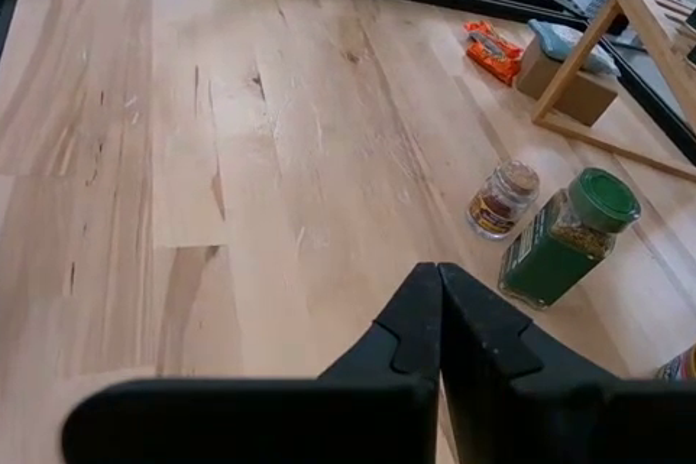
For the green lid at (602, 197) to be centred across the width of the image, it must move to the left.
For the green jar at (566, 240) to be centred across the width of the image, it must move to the left.
